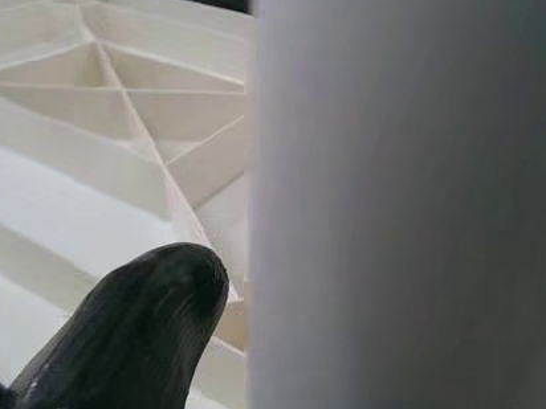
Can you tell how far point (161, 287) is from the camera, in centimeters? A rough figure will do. 8
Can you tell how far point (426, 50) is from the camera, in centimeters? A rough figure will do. 4
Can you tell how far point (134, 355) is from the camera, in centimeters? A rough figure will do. 7
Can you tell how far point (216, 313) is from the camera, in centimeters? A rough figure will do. 9
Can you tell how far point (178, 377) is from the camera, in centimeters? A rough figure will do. 7
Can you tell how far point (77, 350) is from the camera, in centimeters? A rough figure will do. 6
